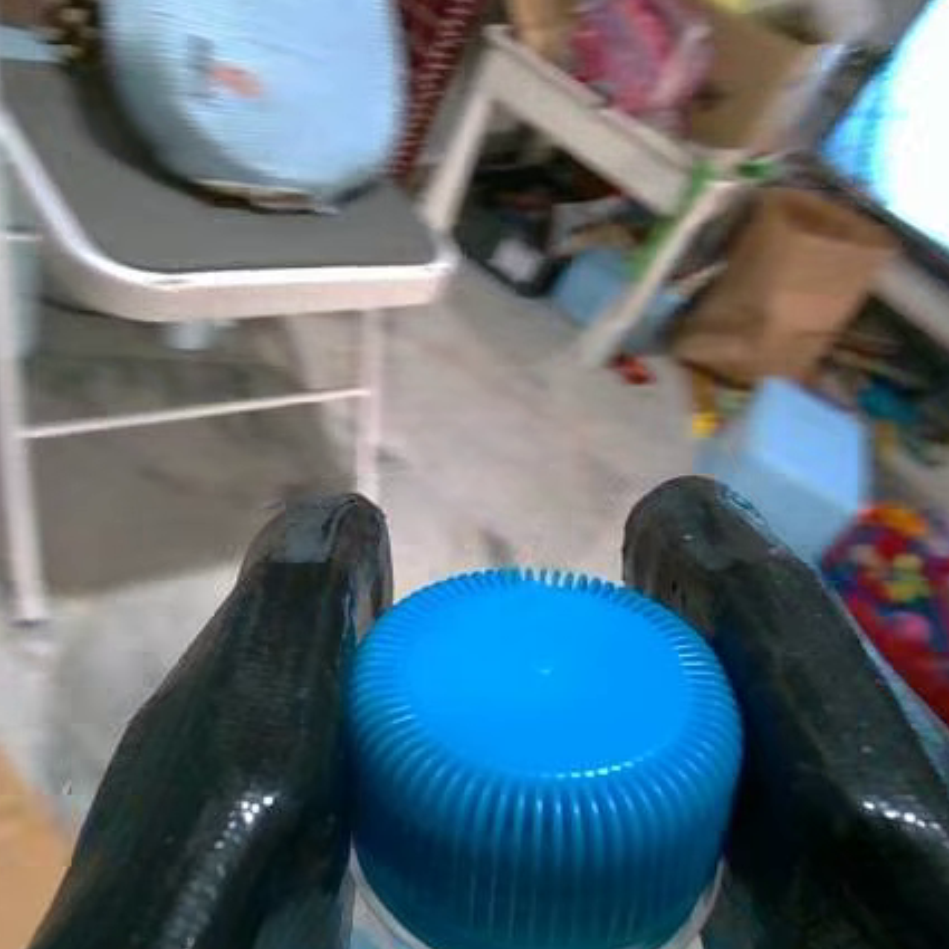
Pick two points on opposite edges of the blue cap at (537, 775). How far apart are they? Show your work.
Actual size ~ 2.7 cm
Opposite edges: (356, 775), (735, 775)
Size in pixels = 735 - 356 = 379 px
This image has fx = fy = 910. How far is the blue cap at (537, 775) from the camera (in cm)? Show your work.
Depth = focal length * actual size / size in pixels = 910 * 2.7 / 379 = 6.5 cm
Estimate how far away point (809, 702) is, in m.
0.062
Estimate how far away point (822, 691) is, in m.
0.062
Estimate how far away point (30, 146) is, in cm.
77.5
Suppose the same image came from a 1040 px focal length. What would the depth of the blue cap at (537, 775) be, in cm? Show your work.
Depth = focal length * actual size / size in pixels = 1040 * 2.7 / 379 = 7.4 cm
